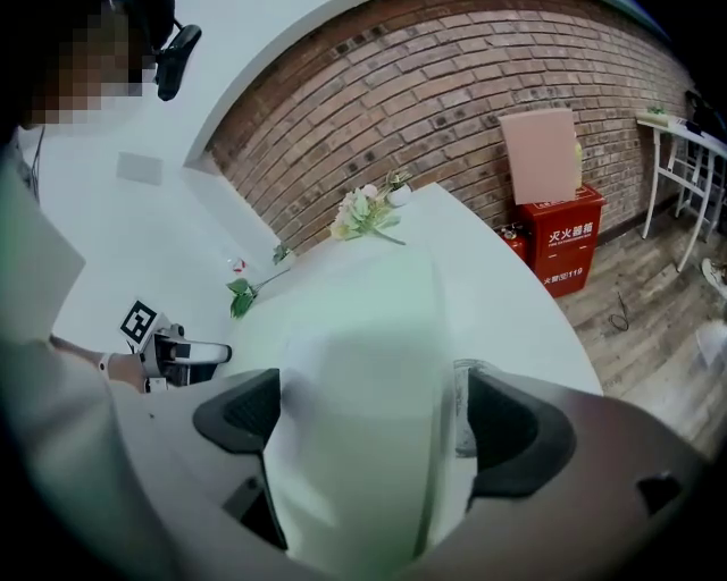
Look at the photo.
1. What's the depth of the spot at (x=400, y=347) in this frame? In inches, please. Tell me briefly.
The depth of the spot at (x=400, y=347) is 3.5 in.
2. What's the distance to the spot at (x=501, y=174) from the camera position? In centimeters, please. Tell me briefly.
Along the camera's viewing axis, the spot at (x=501, y=174) is 50.4 cm out.
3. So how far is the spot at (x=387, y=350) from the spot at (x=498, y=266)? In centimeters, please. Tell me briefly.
The real-world distance between the spot at (x=387, y=350) and the spot at (x=498, y=266) is approximately 15.9 cm.
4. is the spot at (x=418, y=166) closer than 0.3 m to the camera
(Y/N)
N
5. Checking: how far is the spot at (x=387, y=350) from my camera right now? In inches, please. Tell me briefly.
The camera is separated from the spot at (x=387, y=350) by 3.6 in.
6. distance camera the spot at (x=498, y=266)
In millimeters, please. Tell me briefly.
The camera is separated from the spot at (x=498, y=266) by 158 mm.
